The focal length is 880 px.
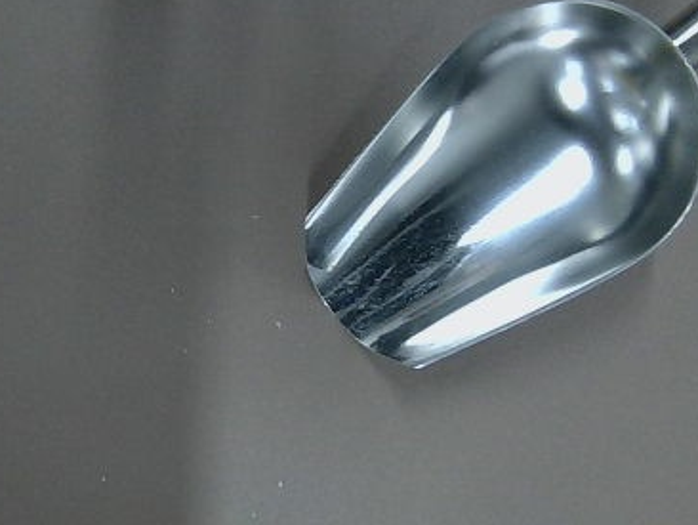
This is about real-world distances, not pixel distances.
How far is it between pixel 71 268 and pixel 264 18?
12.4 centimetres

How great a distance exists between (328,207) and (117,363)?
0.344ft

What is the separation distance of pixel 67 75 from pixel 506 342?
0.661ft

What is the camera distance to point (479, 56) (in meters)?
0.316

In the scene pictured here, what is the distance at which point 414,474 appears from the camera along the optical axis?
1.138 ft

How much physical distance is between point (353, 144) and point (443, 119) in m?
0.043

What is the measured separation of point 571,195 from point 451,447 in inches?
4.20

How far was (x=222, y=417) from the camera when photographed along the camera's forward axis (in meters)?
0.344

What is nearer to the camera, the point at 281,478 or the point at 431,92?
the point at 431,92

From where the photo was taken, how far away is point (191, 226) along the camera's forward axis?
0.345 meters

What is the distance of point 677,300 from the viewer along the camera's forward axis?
1.154 feet

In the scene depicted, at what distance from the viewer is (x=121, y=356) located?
34.3 cm

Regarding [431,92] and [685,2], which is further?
[685,2]

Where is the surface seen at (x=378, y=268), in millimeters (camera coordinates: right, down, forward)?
(11, 2, 331)

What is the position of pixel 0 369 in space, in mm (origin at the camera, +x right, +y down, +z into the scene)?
(-139, 42, 341)

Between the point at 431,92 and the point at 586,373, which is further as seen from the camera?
the point at 586,373

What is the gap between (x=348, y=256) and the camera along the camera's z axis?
33.2 centimetres

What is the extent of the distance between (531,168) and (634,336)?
0.269ft

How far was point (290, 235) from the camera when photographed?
1.137 ft

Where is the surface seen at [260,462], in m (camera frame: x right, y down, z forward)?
(-0.035, 0.079, 0.344)

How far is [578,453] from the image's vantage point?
1.146ft
